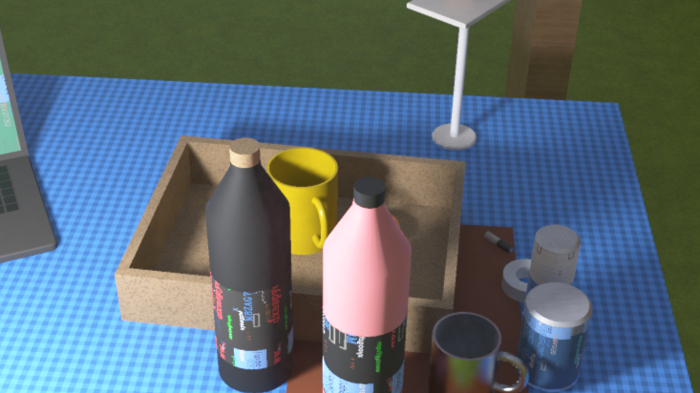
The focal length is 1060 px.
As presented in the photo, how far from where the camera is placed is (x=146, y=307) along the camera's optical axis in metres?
1.28

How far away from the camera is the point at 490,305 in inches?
52.54

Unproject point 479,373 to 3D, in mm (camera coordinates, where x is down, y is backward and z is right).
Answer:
(193, -1153, 141)

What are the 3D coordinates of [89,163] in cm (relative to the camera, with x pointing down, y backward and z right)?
(-4.8, -156.7, -38.3)

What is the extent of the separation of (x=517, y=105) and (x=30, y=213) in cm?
77.4

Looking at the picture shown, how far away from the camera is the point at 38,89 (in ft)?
5.68

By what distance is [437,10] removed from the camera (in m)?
1.45

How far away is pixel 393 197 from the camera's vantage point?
149.4cm

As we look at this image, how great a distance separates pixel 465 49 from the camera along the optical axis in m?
1.53

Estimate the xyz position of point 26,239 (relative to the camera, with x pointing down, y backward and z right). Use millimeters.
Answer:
(57, -1405, -426)

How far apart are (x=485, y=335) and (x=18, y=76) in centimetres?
96.4

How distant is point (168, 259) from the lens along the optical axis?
139.1 cm

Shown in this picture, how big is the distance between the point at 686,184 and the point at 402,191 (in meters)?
1.52

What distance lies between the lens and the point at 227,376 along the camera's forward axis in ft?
3.97

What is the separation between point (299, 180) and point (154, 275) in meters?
0.27

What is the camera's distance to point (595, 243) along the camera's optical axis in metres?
1.44

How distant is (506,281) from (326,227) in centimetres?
23.9
